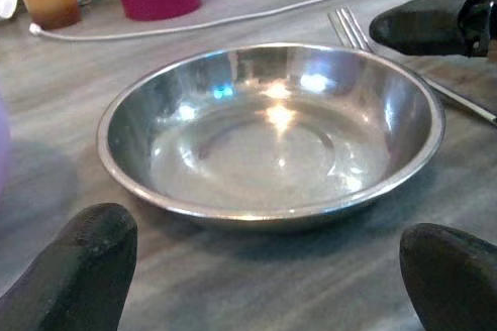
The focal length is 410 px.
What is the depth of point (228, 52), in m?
0.24
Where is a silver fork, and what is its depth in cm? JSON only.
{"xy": [346, 27], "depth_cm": 32.8}
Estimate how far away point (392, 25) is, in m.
0.24
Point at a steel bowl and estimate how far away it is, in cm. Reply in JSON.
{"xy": [271, 135], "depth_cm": 22.0}
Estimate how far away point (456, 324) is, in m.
0.08
